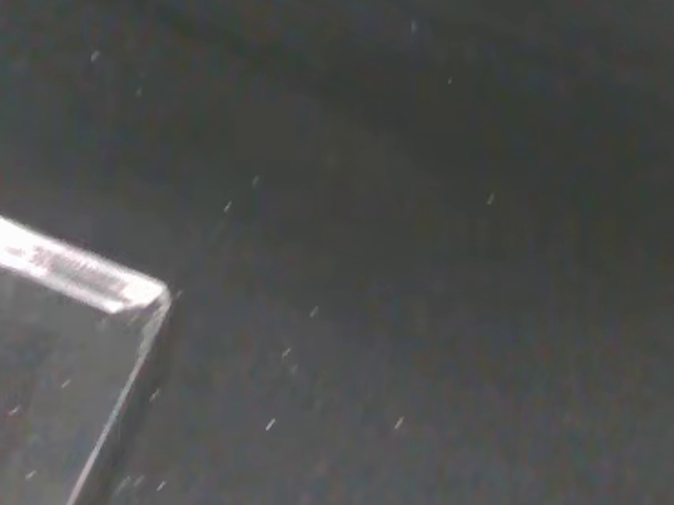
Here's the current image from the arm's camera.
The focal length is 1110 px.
**Now determine: pixel 135,256 or pixel 296,17, which is farther from the camera? Answer in a sentence.**
I'd go with pixel 296,17.

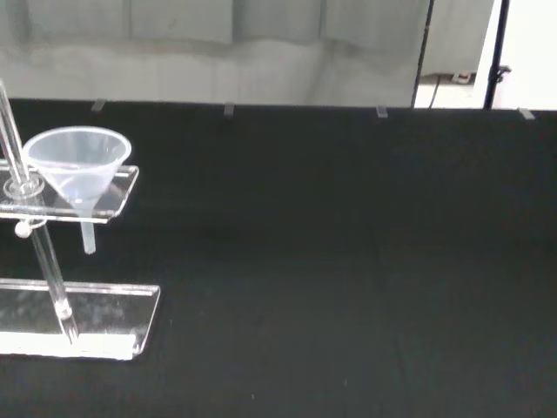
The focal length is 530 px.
**Now determine: pixel 3,68 or pixel 368,146, which is farther from the camera? Answer in a sentence.**
I'd go with pixel 3,68.

